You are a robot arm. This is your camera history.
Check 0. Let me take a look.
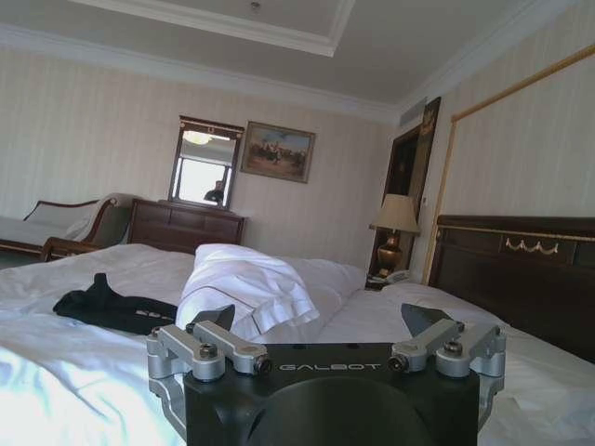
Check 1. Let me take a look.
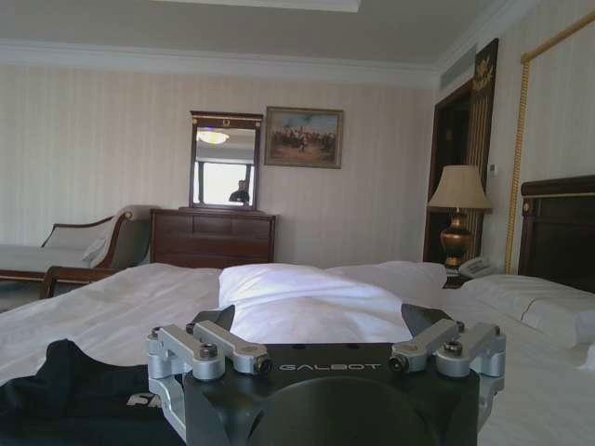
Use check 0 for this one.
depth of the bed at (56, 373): 0.7 meters
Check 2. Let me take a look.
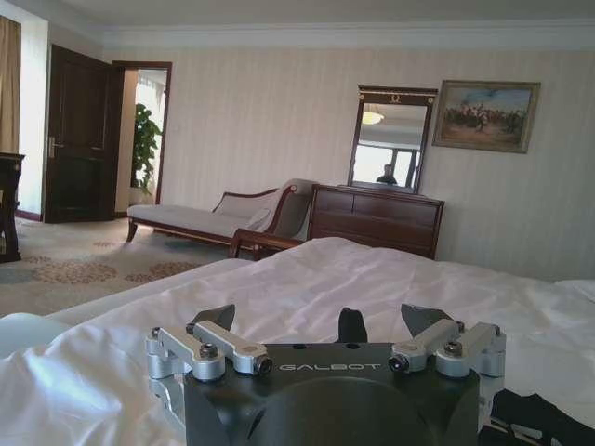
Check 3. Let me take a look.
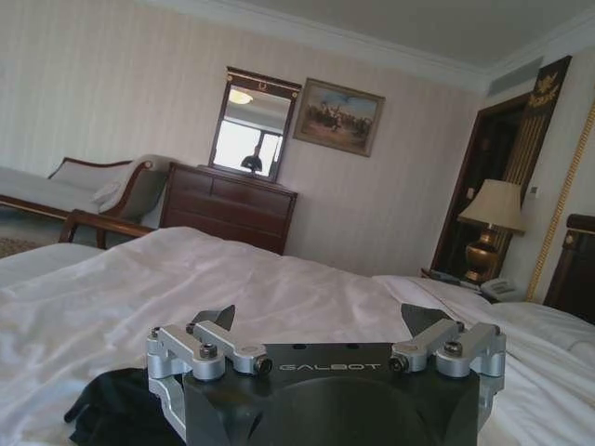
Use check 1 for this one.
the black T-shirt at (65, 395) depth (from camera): 0.6 meters
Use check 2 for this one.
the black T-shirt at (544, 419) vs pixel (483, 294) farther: pixel (483, 294)
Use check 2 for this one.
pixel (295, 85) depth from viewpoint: 3.8 meters
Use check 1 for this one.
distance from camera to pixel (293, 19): 2.9 meters
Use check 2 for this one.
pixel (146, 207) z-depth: 3.8 meters
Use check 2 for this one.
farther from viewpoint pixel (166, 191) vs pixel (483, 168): pixel (166, 191)
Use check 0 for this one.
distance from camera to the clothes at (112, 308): 1.1 meters
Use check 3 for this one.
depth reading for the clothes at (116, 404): 0.5 meters
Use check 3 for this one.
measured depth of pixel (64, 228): 1.8 meters
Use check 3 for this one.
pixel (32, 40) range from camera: 3.4 meters
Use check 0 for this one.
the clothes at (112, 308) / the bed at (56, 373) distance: 0.3 meters
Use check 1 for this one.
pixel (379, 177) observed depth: 3.8 meters
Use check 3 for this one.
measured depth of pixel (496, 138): 3.4 meters
